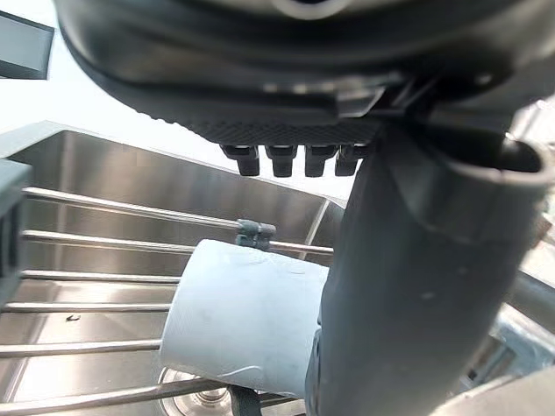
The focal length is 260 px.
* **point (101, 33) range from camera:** 44 millimetres
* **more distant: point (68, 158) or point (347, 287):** point (68, 158)
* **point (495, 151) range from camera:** 48 millimetres
